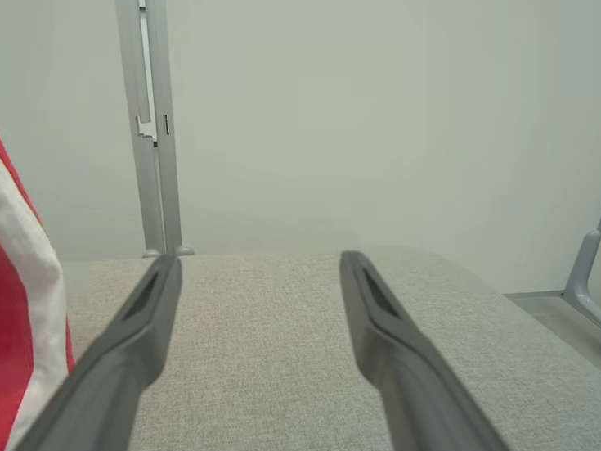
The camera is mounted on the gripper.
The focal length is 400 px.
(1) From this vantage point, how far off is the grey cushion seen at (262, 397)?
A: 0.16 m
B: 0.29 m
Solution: B
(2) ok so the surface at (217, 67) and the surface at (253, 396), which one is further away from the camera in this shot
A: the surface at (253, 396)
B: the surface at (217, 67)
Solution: B
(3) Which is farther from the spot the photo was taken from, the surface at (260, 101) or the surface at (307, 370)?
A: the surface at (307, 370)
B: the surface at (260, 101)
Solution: B
